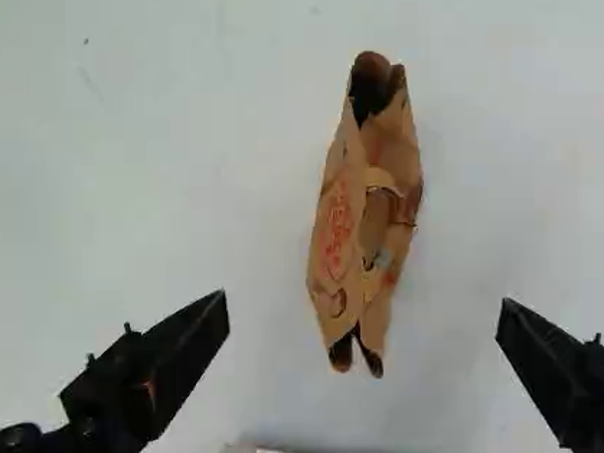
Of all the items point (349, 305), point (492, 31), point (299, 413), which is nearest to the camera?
point (349, 305)

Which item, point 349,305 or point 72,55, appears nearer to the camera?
point 349,305

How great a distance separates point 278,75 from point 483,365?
71.7cm

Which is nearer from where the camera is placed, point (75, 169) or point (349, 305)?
point (349, 305)

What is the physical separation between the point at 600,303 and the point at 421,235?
1.290 feet

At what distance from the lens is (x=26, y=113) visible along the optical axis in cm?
78.9

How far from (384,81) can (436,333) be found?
525mm

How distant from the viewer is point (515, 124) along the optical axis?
619 millimetres

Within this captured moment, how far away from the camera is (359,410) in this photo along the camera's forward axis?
70.9 cm

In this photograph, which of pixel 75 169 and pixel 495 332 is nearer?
pixel 495 332

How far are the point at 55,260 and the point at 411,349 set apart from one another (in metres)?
0.751

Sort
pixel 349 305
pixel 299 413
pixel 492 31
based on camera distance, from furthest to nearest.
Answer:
pixel 299 413
pixel 492 31
pixel 349 305

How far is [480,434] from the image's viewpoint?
0.668 m

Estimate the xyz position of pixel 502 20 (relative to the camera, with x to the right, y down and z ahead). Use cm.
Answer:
(38.8, -40.3, 61.4)

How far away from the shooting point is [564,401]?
4.47 inches

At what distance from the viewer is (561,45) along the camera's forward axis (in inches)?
23.41

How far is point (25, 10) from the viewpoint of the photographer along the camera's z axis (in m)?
0.777

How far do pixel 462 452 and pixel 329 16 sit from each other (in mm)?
929

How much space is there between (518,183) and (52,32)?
3.203ft

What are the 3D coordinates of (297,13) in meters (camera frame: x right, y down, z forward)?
(-0.007, -0.416, 0.684)

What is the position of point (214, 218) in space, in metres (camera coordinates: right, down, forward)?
(-0.172, -0.016, 0.737)

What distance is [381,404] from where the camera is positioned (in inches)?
27.58

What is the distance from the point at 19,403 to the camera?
83.5 centimetres
